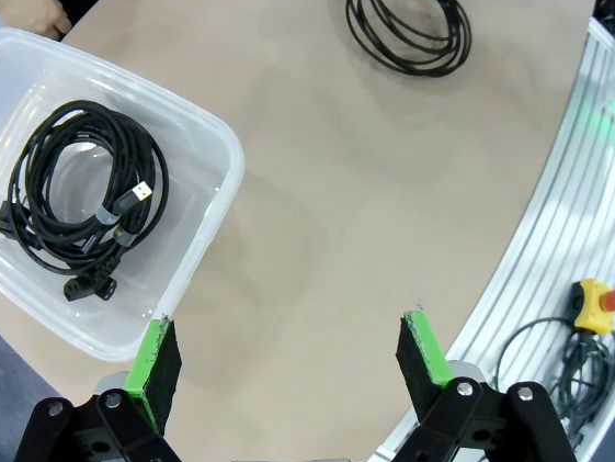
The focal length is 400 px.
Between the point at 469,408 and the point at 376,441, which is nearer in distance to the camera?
the point at 469,408

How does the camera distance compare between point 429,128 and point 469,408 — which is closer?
point 469,408

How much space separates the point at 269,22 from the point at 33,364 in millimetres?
485

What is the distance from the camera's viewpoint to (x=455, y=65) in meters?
0.43

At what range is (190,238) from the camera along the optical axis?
1.272 ft

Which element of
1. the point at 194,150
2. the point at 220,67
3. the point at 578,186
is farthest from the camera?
the point at 578,186

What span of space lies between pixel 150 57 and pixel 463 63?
1.227ft

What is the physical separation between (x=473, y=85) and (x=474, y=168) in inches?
4.31

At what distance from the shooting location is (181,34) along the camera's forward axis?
0.42 meters

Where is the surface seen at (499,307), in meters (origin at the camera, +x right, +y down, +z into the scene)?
(0.300, 0.120, 0.567)

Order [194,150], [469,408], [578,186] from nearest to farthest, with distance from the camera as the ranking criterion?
[469,408]
[194,150]
[578,186]

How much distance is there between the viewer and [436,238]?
41.5cm

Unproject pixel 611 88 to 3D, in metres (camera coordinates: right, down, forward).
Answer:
(0.644, -0.295, 0.627)

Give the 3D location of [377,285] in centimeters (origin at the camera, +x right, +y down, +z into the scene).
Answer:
(7.2, 5.6, 40.4)

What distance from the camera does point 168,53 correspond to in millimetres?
413

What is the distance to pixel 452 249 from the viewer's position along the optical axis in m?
0.42

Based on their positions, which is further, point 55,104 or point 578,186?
point 578,186

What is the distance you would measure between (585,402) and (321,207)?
60.7 centimetres

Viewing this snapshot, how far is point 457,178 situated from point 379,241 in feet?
0.39

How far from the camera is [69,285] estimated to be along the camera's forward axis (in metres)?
0.31

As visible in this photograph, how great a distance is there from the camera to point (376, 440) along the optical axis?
385 mm

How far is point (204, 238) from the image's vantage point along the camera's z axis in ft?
0.96

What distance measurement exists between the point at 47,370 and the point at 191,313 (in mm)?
189
